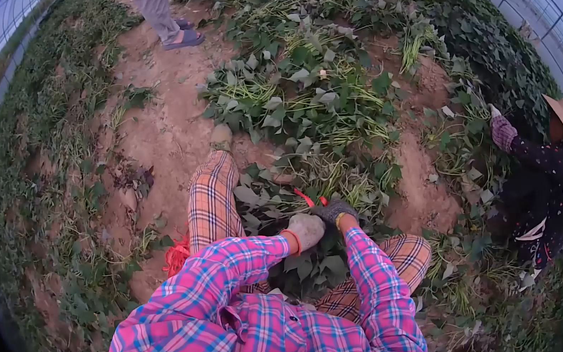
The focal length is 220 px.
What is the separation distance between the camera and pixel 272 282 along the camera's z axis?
617 millimetres

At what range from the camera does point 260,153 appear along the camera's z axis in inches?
34.35

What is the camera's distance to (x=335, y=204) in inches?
21.29

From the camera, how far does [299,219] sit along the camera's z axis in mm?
523

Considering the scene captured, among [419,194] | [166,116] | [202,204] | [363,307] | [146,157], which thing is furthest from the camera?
[166,116]

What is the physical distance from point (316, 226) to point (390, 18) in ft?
3.515

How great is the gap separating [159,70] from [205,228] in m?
1.064

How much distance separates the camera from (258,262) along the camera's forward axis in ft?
1.246

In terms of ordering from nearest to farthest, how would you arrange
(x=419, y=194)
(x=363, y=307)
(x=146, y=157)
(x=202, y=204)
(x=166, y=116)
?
(x=363, y=307), (x=202, y=204), (x=419, y=194), (x=146, y=157), (x=166, y=116)

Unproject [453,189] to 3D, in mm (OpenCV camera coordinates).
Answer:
(735, 71, 719)

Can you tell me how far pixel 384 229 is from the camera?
0.746m

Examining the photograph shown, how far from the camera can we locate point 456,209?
667 millimetres

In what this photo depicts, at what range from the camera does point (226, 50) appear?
108.0cm

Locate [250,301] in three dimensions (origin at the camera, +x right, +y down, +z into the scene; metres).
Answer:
(-0.046, 0.182, 0.277)

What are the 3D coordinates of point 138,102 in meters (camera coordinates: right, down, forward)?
(-0.743, -0.366, 0.898)

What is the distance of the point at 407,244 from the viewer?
1.246 feet

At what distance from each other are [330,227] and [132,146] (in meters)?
0.918

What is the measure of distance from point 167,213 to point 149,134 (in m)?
0.402

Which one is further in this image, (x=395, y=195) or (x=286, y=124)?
(x=286, y=124)

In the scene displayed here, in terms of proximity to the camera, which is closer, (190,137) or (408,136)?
(408,136)

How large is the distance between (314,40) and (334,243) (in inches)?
29.23

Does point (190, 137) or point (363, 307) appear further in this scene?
point (190, 137)

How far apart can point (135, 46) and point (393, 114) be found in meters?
1.635
